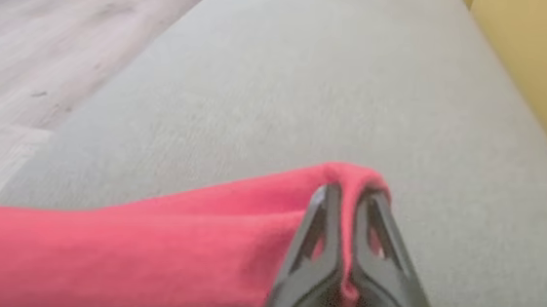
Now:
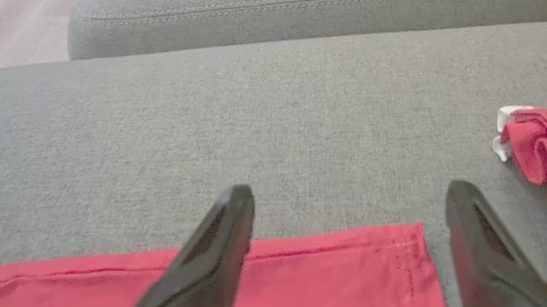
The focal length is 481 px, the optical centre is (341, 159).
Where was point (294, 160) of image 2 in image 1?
out of view
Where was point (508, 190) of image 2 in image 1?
out of view
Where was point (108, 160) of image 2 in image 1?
out of view
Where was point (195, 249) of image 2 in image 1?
on the gripper
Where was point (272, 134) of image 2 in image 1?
out of view
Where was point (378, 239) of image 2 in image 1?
out of view
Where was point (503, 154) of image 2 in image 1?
out of view
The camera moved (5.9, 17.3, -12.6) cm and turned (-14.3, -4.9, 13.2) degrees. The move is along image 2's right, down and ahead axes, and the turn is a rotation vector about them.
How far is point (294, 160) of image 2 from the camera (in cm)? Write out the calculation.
Match in image 1: out of view, so can't triangulate
Depth by eye ~ 26.1 cm
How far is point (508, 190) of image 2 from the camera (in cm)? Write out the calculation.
Match in image 1: out of view, so can't triangulate
Depth by eye ~ 23.9 cm
